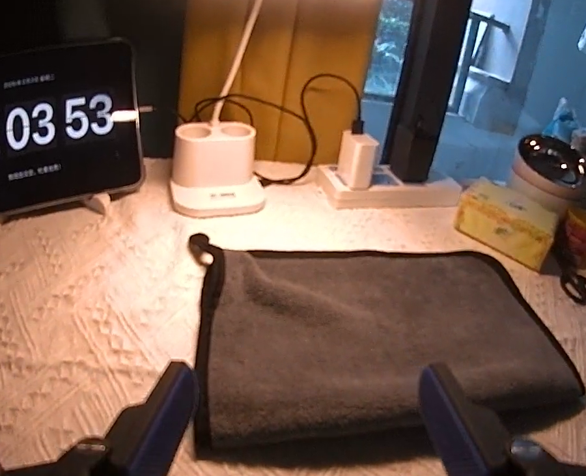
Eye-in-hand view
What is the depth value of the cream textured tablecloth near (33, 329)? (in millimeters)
251

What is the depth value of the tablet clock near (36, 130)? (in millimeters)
357

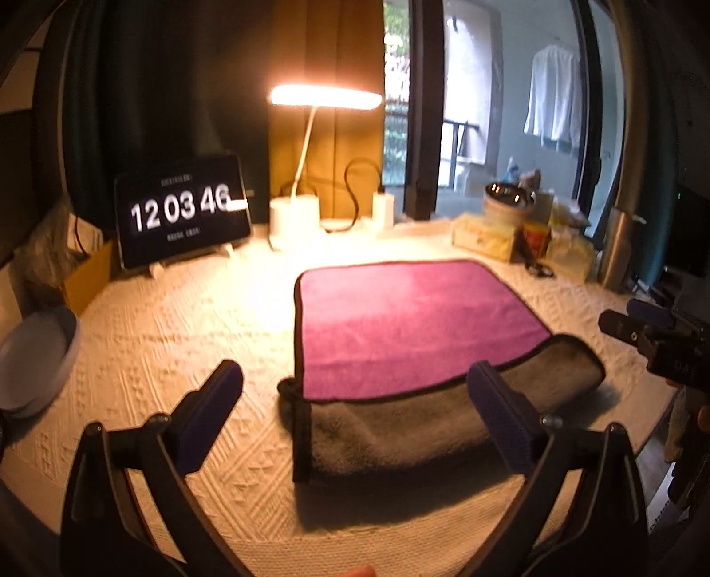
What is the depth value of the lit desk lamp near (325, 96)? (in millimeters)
286

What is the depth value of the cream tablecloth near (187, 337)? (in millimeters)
257

